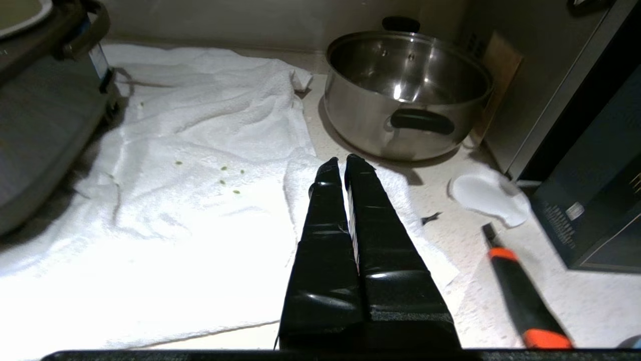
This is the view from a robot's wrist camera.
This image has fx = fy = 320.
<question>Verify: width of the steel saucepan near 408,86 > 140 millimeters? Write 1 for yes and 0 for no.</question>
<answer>1</answer>
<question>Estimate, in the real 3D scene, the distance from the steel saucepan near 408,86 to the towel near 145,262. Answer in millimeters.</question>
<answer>I'd say 499 millimeters.</answer>
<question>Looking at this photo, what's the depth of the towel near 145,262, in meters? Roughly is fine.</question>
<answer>The depth is 0.33 meters.</answer>
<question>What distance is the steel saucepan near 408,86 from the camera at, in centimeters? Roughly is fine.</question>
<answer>Around 59 centimeters.</answer>
